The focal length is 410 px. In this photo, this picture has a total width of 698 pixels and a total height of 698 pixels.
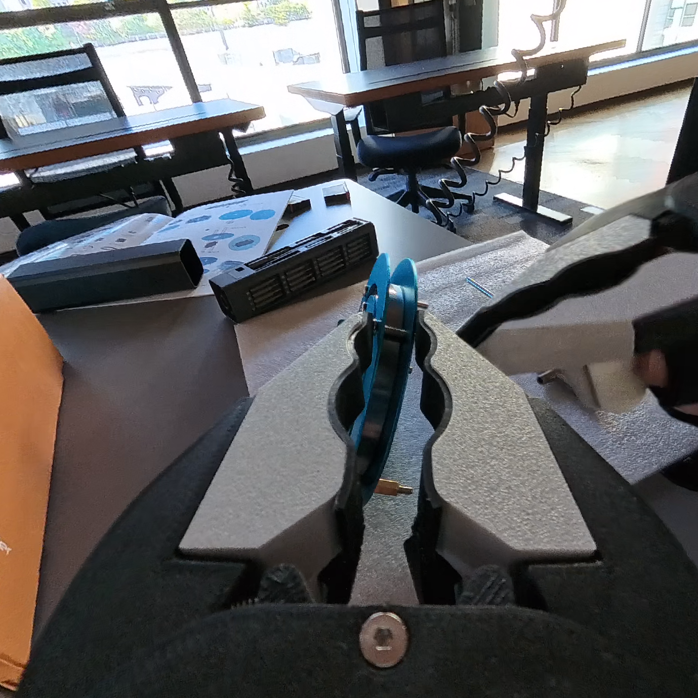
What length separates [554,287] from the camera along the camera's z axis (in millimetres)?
156

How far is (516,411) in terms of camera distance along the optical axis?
0.086 metres

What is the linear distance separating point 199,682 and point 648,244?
0.184 m

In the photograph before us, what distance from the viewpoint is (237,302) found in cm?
37.5

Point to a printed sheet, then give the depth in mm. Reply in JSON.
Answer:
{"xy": [226, 227], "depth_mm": 587}

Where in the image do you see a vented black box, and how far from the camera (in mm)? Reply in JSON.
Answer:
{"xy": [300, 274], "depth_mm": 401}

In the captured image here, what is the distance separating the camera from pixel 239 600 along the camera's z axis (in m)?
0.062

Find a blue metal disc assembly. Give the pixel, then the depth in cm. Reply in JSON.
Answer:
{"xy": [402, 285], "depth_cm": 16.7}

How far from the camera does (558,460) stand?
0.074 meters

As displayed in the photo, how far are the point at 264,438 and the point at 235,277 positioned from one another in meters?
0.312

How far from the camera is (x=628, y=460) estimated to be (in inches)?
7.56

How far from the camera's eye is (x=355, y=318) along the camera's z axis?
12.8cm

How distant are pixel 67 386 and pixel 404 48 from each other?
2417 millimetres

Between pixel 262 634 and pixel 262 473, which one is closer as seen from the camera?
pixel 262 634

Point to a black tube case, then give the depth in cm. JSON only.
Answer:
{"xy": [111, 274], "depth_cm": 45.2}

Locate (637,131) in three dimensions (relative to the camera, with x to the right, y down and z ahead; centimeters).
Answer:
(238.3, -177.8, 310.2)

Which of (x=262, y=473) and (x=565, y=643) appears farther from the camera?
(x=262, y=473)

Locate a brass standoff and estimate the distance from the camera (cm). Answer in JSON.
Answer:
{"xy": [397, 489], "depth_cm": 20.0}

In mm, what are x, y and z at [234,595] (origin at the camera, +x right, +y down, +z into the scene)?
(-16, 36, 61)

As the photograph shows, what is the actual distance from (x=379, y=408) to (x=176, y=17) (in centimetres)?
367.2

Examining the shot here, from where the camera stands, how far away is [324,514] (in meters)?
0.070
